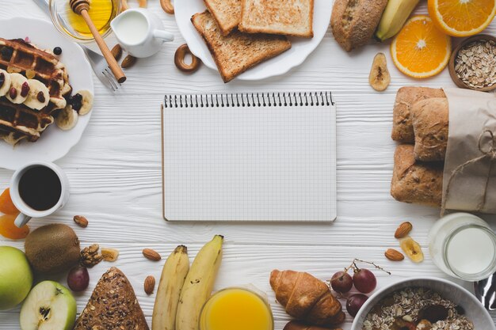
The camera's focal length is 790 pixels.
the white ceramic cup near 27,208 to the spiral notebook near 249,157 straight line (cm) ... 27.0
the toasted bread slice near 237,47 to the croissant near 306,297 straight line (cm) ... 31.3
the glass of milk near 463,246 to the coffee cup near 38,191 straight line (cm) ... 49.9
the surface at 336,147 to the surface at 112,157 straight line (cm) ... 27.7
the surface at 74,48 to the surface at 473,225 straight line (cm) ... 51.4
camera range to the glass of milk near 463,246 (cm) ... 88.9
